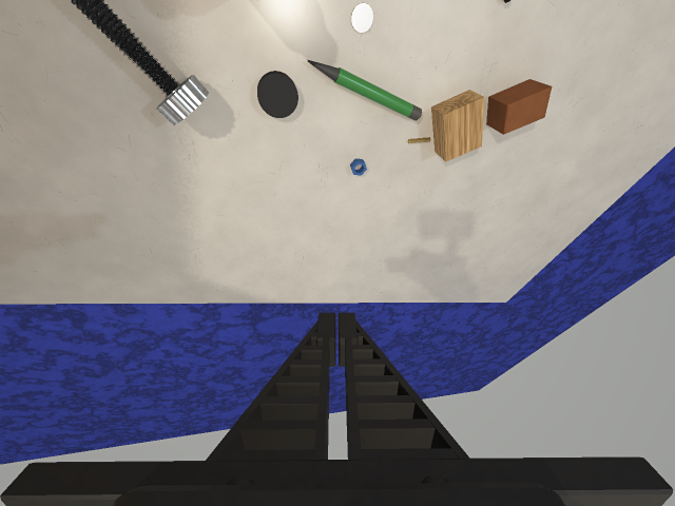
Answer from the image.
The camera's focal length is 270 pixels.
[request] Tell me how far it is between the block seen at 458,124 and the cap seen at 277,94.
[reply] 21.7 cm
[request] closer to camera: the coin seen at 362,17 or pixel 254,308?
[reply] The coin seen at 362,17
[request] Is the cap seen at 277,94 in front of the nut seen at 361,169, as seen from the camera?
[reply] Yes
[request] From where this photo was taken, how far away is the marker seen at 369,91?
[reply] 30.5 cm
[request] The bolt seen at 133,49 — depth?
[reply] 22.8 cm
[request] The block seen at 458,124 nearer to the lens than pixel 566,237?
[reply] Yes
